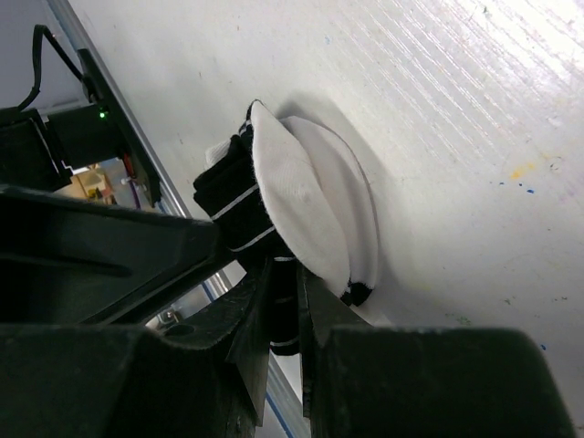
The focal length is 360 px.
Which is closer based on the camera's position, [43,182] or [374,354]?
[374,354]

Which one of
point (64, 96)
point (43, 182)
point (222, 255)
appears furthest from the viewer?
point (64, 96)

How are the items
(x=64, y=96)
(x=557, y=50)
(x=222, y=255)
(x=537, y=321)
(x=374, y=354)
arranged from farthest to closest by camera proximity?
(x=64, y=96) > (x=222, y=255) > (x=537, y=321) > (x=557, y=50) > (x=374, y=354)

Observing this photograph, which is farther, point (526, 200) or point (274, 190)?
point (274, 190)

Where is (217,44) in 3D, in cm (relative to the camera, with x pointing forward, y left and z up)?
(15.9, 3.6, 7.7)

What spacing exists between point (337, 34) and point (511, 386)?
0.314 ft

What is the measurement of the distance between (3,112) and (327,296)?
391mm

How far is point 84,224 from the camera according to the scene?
0.132m

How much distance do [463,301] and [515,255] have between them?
2.4 cm

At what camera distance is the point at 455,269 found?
0.099m

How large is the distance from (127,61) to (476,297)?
0.318 metres

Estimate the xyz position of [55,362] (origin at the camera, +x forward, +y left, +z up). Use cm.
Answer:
(3.2, 2.2, -1.3)

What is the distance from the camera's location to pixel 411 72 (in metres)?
0.086

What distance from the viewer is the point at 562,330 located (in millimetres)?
80

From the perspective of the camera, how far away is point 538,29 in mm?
62

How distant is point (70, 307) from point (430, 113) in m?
0.137

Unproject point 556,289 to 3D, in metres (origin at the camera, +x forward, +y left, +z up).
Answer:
(0.078, -0.056, -0.016)

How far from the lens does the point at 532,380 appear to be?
3.1cm

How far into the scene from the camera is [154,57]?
23.8 centimetres

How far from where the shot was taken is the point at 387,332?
0.034 metres

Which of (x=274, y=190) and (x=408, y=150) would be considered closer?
(x=408, y=150)

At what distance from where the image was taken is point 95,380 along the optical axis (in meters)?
0.033

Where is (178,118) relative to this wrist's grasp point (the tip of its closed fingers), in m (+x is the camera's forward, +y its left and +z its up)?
(0.097, 0.078, 0.087)

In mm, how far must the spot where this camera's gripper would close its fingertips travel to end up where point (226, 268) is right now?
165

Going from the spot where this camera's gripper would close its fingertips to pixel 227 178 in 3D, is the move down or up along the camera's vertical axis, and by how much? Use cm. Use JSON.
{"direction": "up", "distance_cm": 3.4}

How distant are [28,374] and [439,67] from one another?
87 mm

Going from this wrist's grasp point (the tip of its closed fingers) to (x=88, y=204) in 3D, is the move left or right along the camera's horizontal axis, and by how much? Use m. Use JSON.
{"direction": "left", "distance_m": 0.072}
